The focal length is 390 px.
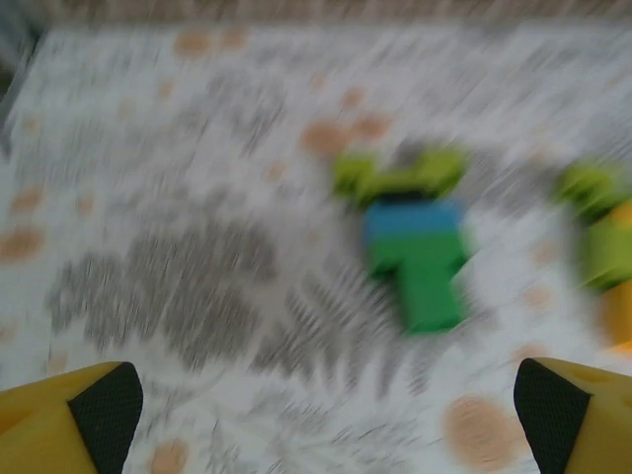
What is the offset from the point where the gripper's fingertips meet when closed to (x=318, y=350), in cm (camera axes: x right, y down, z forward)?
(-0.2, 3.6, 14.6)

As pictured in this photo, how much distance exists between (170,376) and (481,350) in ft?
0.633

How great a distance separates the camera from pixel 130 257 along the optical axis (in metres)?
0.270

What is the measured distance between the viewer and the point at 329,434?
8.56 inches

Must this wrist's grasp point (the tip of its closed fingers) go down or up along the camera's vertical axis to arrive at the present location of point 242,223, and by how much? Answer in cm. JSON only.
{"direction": "up", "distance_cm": 4.5}

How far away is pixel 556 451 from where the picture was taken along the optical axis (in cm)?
7.8

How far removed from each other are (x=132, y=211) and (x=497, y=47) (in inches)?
14.82

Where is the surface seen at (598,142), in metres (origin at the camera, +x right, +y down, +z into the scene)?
(0.239, -0.081, 0.325)

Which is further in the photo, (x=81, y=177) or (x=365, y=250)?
(x=81, y=177)

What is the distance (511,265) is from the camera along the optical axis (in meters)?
0.269

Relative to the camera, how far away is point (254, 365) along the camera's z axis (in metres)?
0.235

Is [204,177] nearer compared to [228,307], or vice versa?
[228,307]

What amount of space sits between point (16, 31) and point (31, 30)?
13 millimetres

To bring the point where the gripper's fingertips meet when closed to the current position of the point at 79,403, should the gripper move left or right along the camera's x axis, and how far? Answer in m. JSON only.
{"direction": "left", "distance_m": 0.048}

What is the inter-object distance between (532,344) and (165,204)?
0.273m

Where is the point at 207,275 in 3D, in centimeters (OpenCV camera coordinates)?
(-7.6, 2.6, 26.4)

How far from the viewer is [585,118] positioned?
0.339 m

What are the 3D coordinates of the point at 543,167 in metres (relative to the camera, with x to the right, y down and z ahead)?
(0.183, -0.057, 0.312)

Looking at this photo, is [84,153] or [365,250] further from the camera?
[84,153]

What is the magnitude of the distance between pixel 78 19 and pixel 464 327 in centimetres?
48.2

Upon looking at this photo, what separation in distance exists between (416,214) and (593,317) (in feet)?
0.448

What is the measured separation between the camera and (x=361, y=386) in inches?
9.05

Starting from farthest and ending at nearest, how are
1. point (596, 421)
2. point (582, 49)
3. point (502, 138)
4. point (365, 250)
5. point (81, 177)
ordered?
point (582, 49), point (502, 138), point (81, 177), point (365, 250), point (596, 421)

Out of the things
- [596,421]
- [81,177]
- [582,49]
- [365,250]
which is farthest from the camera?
[582,49]

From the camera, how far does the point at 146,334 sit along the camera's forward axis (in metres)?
0.244

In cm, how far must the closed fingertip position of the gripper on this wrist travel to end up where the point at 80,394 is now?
5.2

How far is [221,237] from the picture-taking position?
0.278 meters
